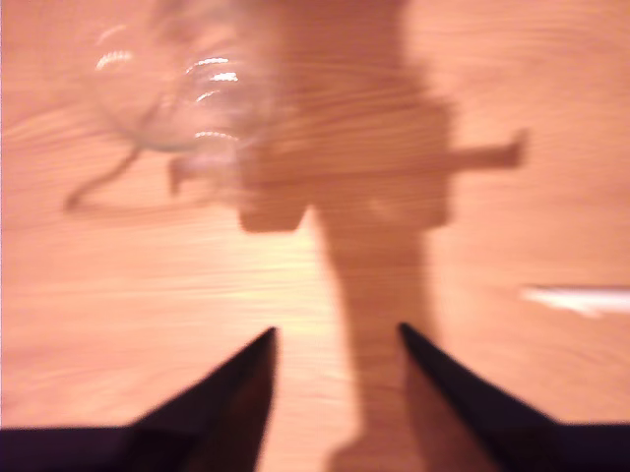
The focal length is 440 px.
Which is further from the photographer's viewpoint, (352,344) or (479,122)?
(352,344)

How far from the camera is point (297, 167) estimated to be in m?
0.257

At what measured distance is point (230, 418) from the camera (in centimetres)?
8.9

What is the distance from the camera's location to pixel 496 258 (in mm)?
262

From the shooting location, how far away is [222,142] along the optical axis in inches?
10.09

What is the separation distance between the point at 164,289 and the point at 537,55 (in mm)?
253

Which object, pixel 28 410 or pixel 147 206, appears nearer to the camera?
pixel 147 206

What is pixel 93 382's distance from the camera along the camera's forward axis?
28.2cm

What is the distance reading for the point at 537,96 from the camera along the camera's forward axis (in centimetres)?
24.9

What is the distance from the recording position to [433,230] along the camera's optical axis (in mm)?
261

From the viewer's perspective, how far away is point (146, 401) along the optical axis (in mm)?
283

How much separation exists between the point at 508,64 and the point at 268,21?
0.135 metres

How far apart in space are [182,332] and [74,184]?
0.354 ft

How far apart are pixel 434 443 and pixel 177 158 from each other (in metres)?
0.215

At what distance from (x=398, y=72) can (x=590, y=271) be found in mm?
161

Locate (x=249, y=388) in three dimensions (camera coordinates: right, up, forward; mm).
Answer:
(-17, -32, 99)

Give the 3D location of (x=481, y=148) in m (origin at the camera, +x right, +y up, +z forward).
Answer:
(0.088, 0.055, 0.254)

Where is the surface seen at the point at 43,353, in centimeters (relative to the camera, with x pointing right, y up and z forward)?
(-17.6, -6.8, 27.9)

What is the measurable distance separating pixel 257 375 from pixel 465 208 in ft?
0.620

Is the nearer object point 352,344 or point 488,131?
point 488,131

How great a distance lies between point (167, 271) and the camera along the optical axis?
0.269 metres
